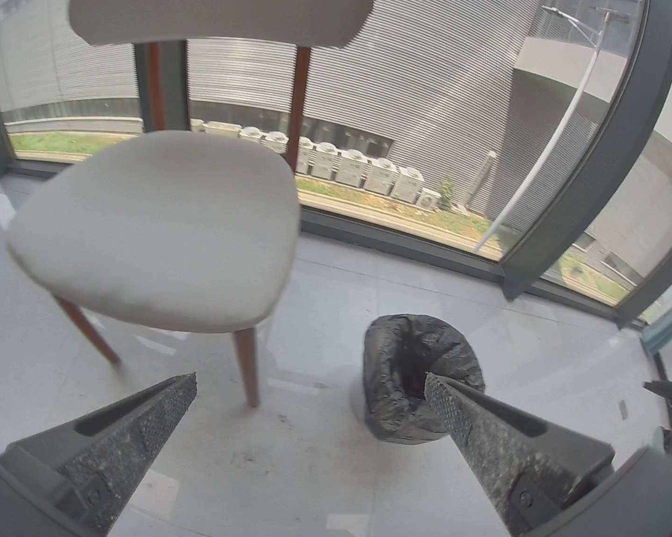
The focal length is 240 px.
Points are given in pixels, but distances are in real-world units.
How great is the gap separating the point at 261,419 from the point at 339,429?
184 millimetres

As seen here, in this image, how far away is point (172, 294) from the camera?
0.180 metres

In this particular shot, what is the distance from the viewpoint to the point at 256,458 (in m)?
0.428

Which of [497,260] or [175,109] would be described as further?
[497,260]

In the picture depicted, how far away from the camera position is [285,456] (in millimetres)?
449

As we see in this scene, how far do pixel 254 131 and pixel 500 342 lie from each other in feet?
3.872

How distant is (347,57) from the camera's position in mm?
546

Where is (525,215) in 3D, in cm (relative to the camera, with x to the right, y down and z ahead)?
(81.4, -21.6, 89.6)

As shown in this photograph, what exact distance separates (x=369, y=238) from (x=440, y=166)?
36.7 cm

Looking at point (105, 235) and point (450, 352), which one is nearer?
point (105, 235)

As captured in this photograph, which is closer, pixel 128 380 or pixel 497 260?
pixel 128 380

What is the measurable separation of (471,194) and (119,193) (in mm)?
1027

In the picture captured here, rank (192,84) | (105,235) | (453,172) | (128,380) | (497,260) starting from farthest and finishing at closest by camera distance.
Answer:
(497,260) → (453,172) → (192,84) → (128,380) → (105,235)

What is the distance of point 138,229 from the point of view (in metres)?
0.202

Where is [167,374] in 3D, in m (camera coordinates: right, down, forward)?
(-0.398, 0.261, 0.474)

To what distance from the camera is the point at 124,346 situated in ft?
1.536

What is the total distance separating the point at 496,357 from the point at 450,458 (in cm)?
42.0

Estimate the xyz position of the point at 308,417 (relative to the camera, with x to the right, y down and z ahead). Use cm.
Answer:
(-5.6, 35.2, 52.1)

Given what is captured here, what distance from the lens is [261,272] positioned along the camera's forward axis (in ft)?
0.732

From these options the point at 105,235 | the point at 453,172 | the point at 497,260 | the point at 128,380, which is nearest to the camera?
the point at 105,235

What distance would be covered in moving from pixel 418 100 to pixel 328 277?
62.6 centimetres

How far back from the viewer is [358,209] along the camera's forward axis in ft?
3.080

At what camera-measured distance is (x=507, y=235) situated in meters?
0.983
